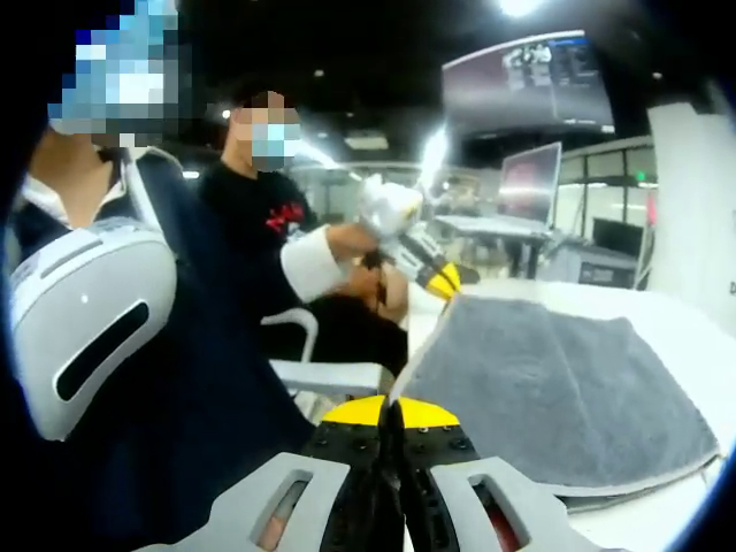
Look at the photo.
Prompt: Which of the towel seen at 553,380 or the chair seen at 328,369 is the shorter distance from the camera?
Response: The towel is closest.

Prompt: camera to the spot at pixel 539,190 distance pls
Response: Estimated at 0.514 m.

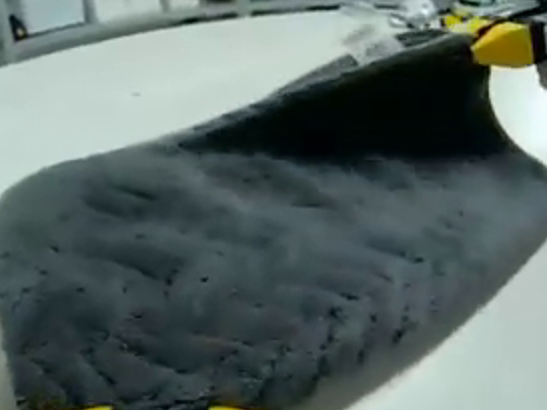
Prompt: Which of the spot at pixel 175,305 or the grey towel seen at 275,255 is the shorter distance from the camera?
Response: The spot at pixel 175,305 is closest.

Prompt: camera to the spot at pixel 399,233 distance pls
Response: Estimated at 0.204 m.

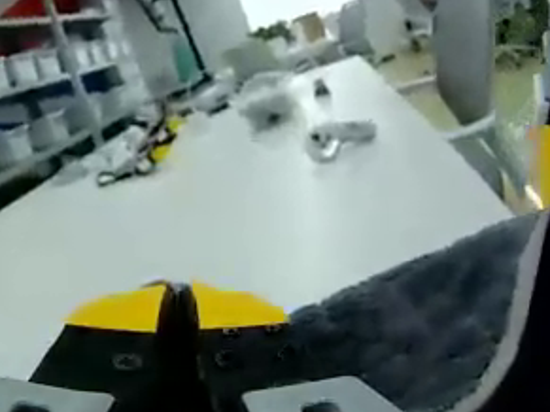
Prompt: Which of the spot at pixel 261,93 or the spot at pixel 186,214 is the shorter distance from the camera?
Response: The spot at pixel 186,214 is closest.

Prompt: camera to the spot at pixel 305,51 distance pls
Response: Estimated at 3.192 m.

